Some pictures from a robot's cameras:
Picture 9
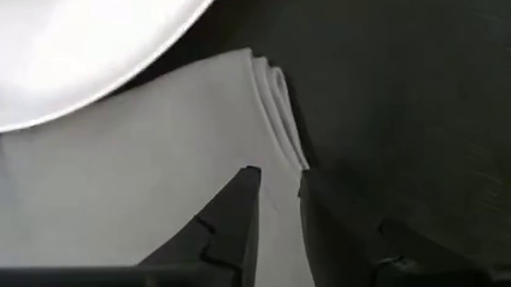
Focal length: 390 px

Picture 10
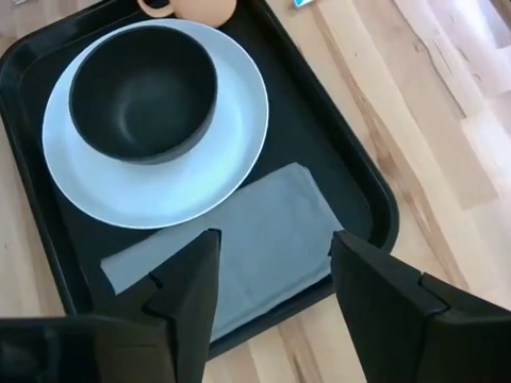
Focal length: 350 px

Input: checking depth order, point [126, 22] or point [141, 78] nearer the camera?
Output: point [141, 78]
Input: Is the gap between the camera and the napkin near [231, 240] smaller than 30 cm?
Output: no
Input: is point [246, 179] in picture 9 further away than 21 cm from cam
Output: no
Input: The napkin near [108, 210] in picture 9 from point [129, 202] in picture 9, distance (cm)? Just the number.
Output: 0.9
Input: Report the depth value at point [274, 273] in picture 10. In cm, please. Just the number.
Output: 35.6
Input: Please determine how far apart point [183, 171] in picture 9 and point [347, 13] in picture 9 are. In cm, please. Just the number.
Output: 7.8
